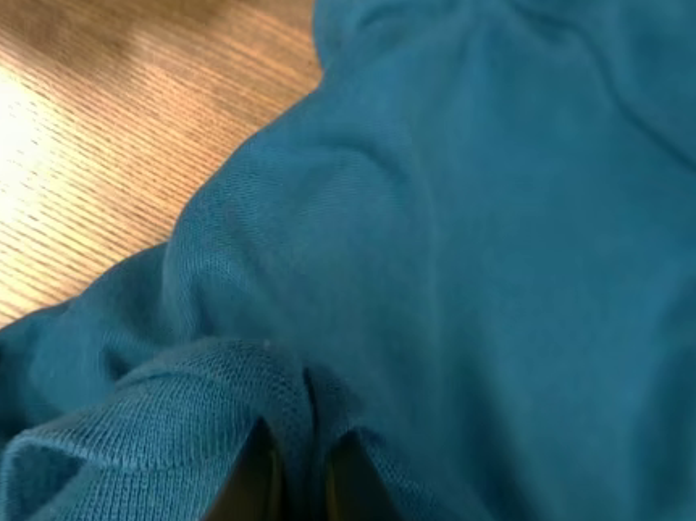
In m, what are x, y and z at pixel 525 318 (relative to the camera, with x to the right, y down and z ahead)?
(0.072, 0.024, 0.220)

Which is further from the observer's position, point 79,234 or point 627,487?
point 627,487

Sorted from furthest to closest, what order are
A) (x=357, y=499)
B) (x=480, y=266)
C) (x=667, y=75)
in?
1. (x=667, y=75)
2. (x=480, y=266)
3. (x=357, y=499)

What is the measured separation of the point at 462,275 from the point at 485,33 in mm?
95

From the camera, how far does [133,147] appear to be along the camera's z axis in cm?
17.9

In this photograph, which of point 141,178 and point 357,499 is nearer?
point 357,499

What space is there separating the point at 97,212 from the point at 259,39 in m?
0.086

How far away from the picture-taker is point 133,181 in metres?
0.179

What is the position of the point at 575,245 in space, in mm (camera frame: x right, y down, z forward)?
(95, -6, 226)

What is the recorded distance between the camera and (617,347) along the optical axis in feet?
0.762

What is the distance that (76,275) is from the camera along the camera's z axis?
0.174 meters

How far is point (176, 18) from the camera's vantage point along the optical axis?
0.183m

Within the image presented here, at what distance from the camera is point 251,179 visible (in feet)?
0.567

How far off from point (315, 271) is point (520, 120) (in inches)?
4.25

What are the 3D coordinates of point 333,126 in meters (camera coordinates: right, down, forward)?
(-0.005, -0.047, 0.183)

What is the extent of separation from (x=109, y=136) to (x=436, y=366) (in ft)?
0.484

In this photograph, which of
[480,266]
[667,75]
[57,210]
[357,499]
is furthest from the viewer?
[667,75]

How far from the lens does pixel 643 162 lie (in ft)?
0.763

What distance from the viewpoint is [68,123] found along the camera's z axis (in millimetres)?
173

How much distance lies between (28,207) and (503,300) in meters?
0.180

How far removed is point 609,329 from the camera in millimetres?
231

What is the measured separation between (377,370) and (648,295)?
5.07 inches

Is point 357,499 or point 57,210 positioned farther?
point 57,210
